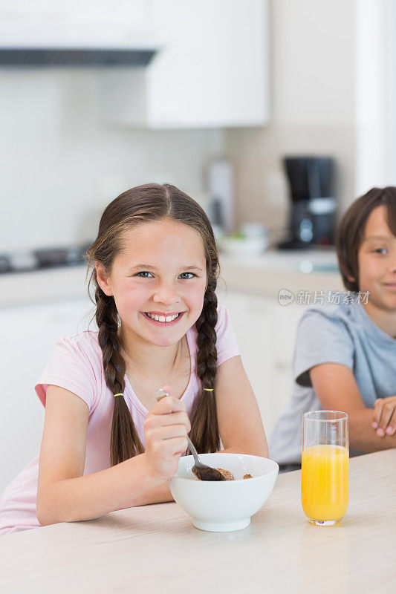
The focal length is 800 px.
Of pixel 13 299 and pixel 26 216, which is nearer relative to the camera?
pixel 13 299

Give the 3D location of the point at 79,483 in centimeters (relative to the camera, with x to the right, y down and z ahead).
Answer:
(-16, 26, 110)

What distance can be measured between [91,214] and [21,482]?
2.28 meters

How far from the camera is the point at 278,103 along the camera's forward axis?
3.60 metres

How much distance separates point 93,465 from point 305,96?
246 cm

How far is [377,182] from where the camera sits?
10.8 feet

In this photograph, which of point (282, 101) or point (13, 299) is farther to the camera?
point (282, 101)

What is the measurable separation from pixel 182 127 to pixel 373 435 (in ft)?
8.18

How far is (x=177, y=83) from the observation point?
11.0ft

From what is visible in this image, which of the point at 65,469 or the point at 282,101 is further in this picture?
the point at 282,101

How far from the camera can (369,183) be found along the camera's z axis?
10.8 ft

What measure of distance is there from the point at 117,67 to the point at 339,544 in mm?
2671

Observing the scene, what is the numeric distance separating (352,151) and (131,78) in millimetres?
976

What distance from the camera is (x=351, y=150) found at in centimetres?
329

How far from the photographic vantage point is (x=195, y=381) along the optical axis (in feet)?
4.70

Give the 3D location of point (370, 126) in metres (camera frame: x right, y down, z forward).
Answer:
(0.70, -0.69, 3.25)

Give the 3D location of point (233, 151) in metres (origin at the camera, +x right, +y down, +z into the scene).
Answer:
(0.17, -0.71, 3.90)

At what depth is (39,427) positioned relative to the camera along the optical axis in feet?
9.48

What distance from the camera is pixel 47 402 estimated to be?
1.24 m

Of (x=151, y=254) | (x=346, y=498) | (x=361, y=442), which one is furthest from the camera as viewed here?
(x=361, y=442)

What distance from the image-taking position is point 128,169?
3658 millimetres

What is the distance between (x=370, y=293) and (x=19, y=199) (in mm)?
2062

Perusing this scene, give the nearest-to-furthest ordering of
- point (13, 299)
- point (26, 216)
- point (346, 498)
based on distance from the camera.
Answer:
1. point (346, 498)
2. point (13, 299)
3. point (26, 216)
